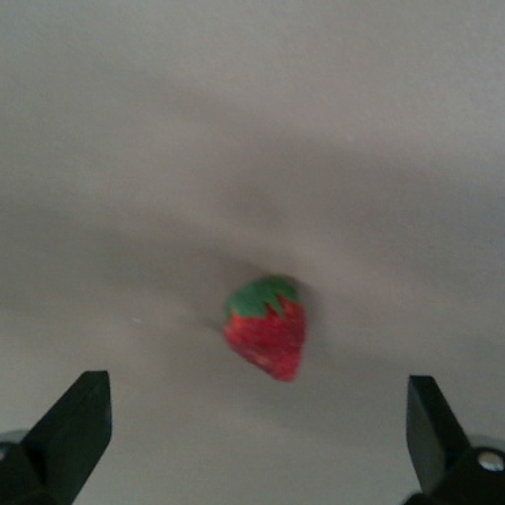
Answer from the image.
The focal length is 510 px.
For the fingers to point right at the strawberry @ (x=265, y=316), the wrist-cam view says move up.
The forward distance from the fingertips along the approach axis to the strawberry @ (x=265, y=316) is 2.0 cm.
